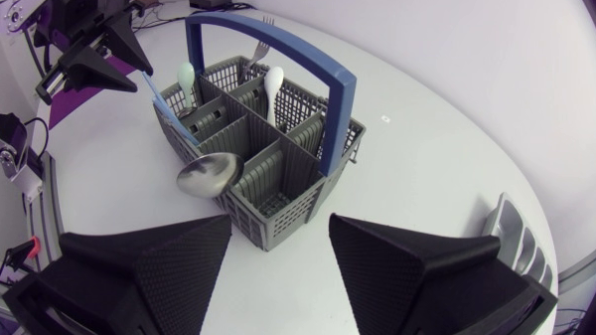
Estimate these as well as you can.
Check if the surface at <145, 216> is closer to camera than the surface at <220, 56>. Yep.
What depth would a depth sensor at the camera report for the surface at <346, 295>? 239 millimeters.
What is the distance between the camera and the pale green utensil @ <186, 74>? 232 millimeters.
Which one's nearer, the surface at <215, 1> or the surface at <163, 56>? The surface at <163, 56>.
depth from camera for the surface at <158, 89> 423 millimeters.
